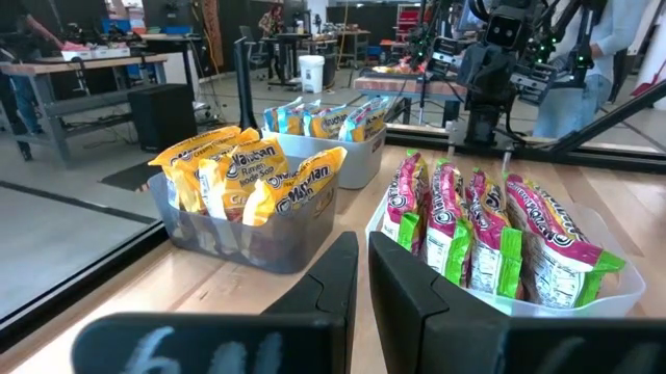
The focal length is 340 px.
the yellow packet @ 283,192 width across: 3.4 centimeters
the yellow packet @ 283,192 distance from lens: 32.0 centimeters
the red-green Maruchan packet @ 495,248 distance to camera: 23.8 centimeters
